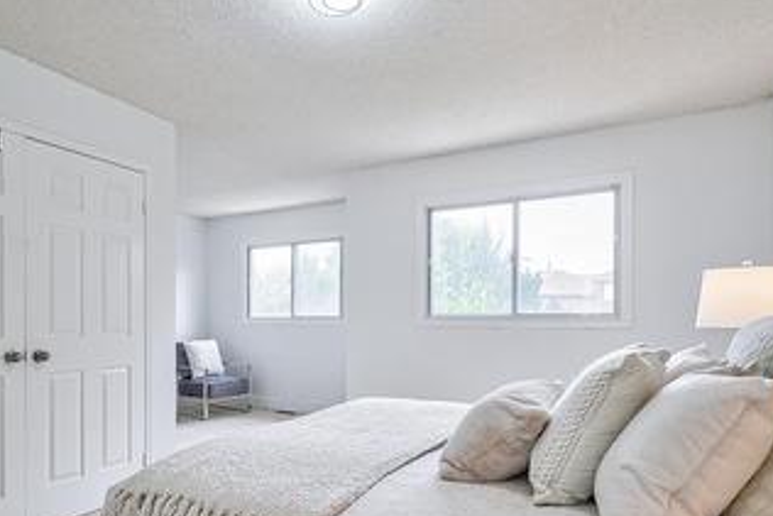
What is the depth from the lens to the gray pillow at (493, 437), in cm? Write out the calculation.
Edges: (440, 476), (562, 384)
Real size across the line of sight ≈ 39.4 cm
Size in the image = √((562 − 440)² + (476 − 384)²) = 153 px
Focal length ≈ 540 px
Distance from the camera = focal length × real size ÷ size in the image = 540 × 39.4 ÷ 153 = 139.1 cm
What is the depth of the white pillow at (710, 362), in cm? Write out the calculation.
Edges: (664, 378), (744, 368)
Real size across the line of sight ≈ 20.7 cm
Size in the image = √((744 − 664)² + (378 − 368)²) = 81 px
Distance from the camera = focal length × real size ÷ size in the image = 540 × 20.7 ÷ 81 = 138.0 cm
